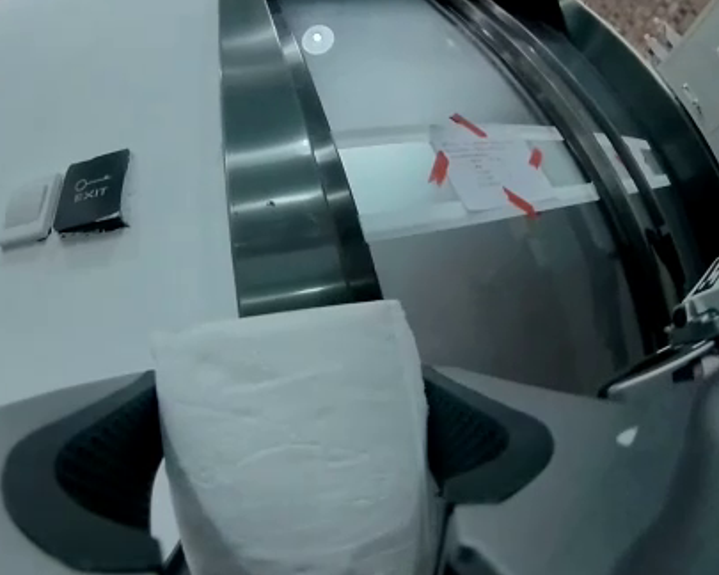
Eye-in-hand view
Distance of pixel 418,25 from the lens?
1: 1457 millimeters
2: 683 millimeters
2
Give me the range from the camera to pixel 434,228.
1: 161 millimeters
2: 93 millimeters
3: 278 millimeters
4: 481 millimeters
4
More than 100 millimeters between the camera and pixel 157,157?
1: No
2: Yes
2
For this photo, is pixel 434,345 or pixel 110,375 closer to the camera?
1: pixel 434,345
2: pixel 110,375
2
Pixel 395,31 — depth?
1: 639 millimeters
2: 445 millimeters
1
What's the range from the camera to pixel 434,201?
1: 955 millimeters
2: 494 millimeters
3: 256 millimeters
2
